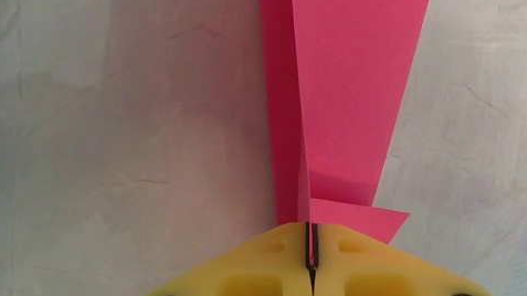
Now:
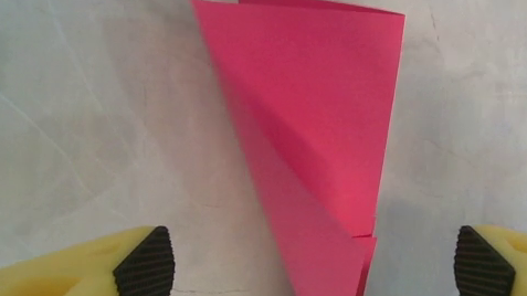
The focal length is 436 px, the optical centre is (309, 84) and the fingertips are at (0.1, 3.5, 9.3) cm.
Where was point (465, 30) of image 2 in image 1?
out of view
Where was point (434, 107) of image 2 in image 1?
[476, 41]
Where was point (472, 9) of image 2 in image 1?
out of view
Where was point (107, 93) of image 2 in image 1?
out of view
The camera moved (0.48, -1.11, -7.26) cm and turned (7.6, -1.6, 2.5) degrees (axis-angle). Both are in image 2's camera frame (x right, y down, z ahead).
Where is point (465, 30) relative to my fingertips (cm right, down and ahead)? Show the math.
Match in image 1: out of view, so can't triangulate
Depth by eye ≈ 29.7 cm
Right of the camera = (x - centre x) * depth / focal length = (465 - 309) * 29.7 / 436 = 10.6 cm
Down from the camera = (y - centre y) * depth / focal length = (30 - 84) * 29.7 / 436 = -3.7 cm
Offset = (right, down, depth) - fingertips = (10.6, -3.7, 29.7) - (0.1, 3.5, 9.3) = (10.5, -7.2, 20.4) cm
Would closing now pinch that exact spot? no
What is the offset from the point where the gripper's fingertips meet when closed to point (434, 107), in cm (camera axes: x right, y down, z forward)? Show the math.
Match in image 1: (476, 41)
Lens distortion: small
Corrected for the turn = (476, 41) rotated by (-7.6, 1.6, -2.5) degrees = (488, 91)
Parallax in x = 488 - 434 = 54 px
Pixels from centre = 488 - 309 = 179 px
Depth = (focal length * move right - pixels from centre * move ahead) / parallax = (436 * 0.48 - 179 * (-7.26)) / 54 = (209.28 - (-1299.54)) / 54 = 1508.82 / 54 = 27.9 cm
Right of the camera = (x - centre x) * depth / focal length = (434 - 309) * 27.9 / 436 = 8.0 cm
Down from the camera = (y - centre y) * depth / focal length = (107 - 84) * 27.9 / 436 = 1.5 cm
Offset = (right, down, depth) - fingertips = (8.0, 1.5, 27.9) - (0.1, 3.5, 9.3) = (7.9, -2.0, 18.6) cm
Would closing now pinch that exact spot? no
